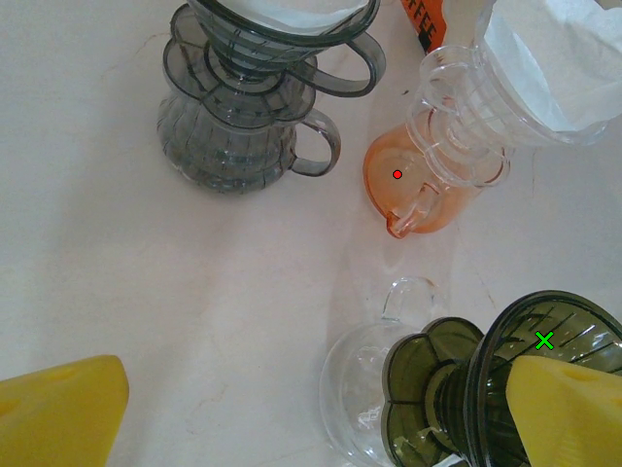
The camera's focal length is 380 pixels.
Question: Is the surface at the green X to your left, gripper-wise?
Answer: no

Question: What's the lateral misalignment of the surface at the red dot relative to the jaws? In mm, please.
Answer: right: 71mm

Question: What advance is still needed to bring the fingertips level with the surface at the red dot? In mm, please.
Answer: 255mm

